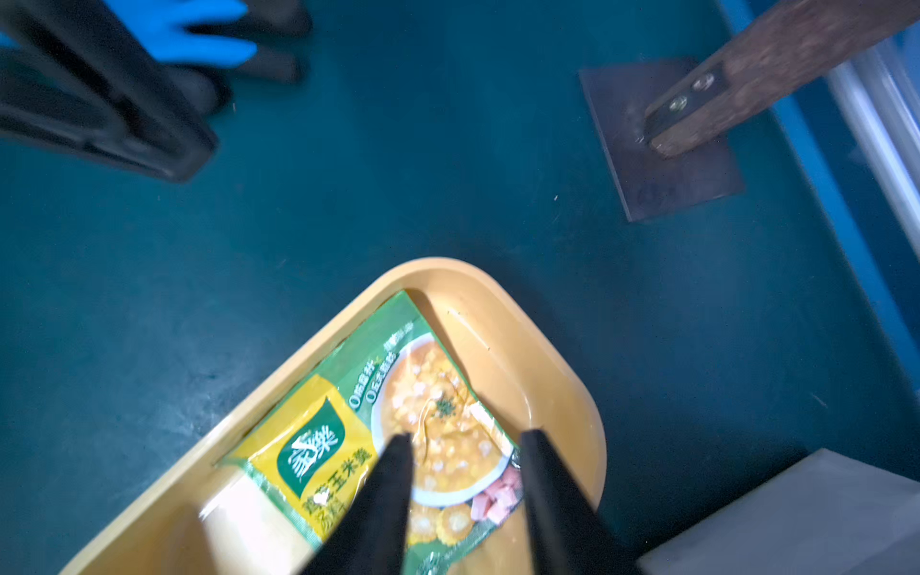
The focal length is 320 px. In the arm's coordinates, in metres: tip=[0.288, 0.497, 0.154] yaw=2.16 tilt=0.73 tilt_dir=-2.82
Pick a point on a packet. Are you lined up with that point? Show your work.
Packet: at (388, 386)
Going straight down, the gripper lands at: (418, 405)
Error right in the image ≈ -0.020 m
Error up in the image ≈ 0.011 m
Image right, in the arm's axes = (cos(yaw), sin(yaw)) = (cos(2.16), sin(2.16)) = (-0.556, 0.831)
Image up, in the arm's axes = (-sin(yaw), cos(yaw)) = (-0.831, -0.556)
Move = error right · image right + error up · image up = -0.020 · (-0.556, 0.831) + 0.011 · (-0.831, -0.556) = (0.002, -0.023) m
Target = tip + move = (0.288, 0.497) + (0.002, -0.023) = (0.290, 0.474) m
Distance to move = √(0.002² + (-0.023)²) = 0.023 m
Lined up (within 0.02 m)? 0.023 ≥ 0.02, so no
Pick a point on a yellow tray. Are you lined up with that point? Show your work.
Yellow tray: at (199, 523)
Going straight down, the gripper lands at: (418, 405)
Error right in the image ≈ -0.123 m
Error up in the image ≈ -0.062 m
Image right, in the arm's axes = (cos(yaw), sin(yaw)) = (cos(2.16), sin(2.16)) = (-0.556, 0.831)
Image up, in the arm's axes = (-sin(yaw), cos(yaw)) = (-0.831, -0.556)
Move = error right · image right + error up · image up = -0.123 · (-0.556, 0.831) + (-0.062) · (-0.831, -0.556) = (0.120, -0.068) m
Target = tip + move = (0.288, 0.497) + (0.120, -0.068) = (0.408, 0.429) m
Distance to move = √(0.120² + (-0.068)²) = 0.138 m
Lined up (within 0.02 m)? 0.138 ≥ 0.02, so no
